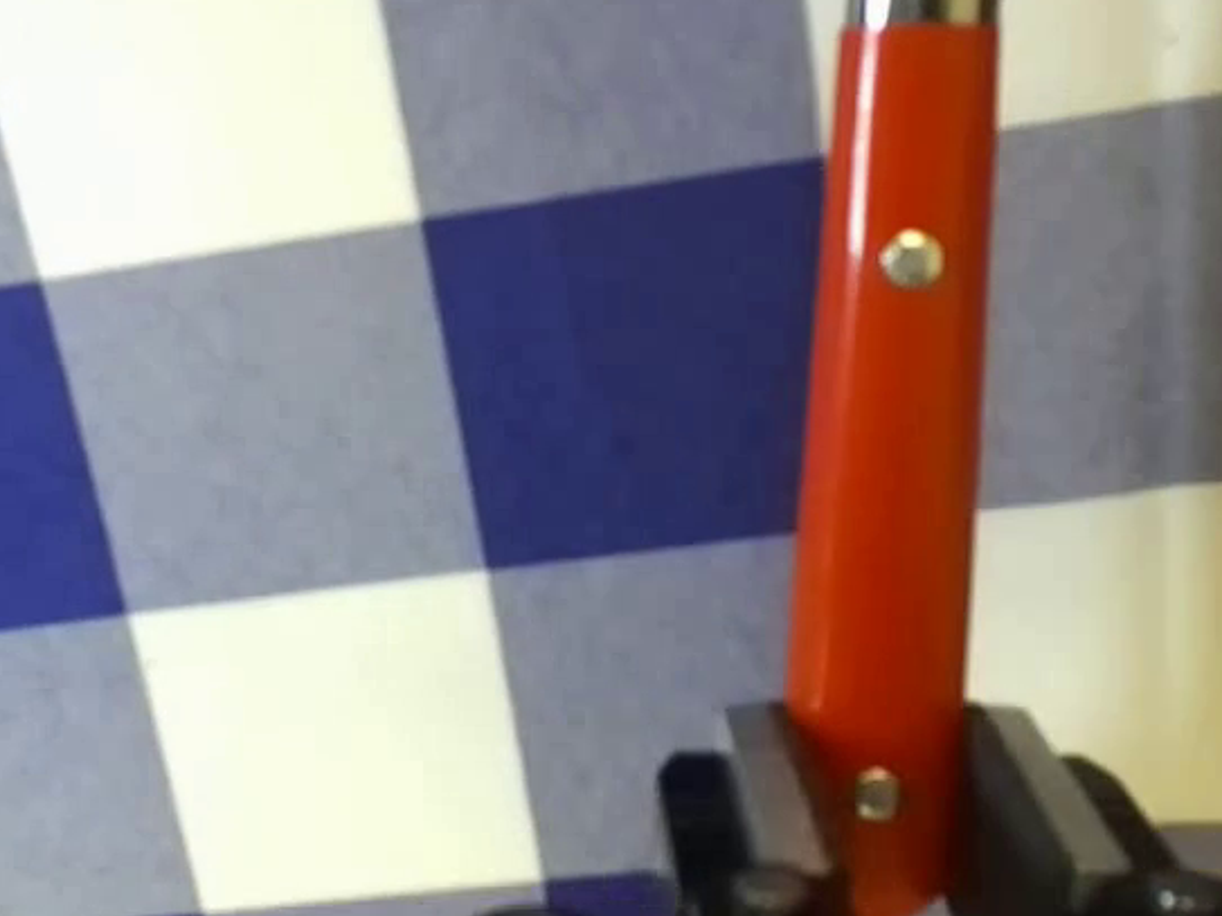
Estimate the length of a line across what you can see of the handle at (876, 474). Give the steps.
Real size ≈ 1.6 cm
Endpoints: (803, 470), (974, 480)
Apparent size = √((974 − 803)² + (480 − 470)²) = 171 px
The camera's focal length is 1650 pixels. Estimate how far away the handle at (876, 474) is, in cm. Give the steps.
Depth = focal length × real size / apparent size = 1650 × 1.6 / 171 = 15.4 cm
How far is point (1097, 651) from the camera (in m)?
0.193
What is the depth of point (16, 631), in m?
0.206
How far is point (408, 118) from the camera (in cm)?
18.0
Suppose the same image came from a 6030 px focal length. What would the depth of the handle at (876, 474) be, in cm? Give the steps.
Depth = focal length × real size / apparent size = 6030 × 1.6 / 171 = 56.4 cm
